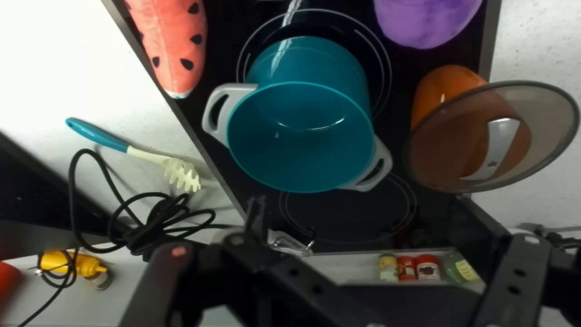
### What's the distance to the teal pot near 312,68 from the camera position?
22.4 centimeters

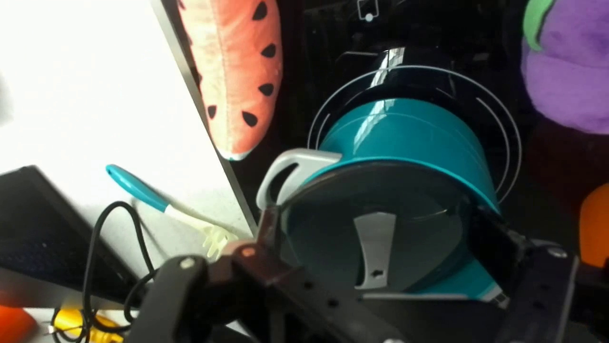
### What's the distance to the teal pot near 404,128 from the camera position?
17.7 centimeters

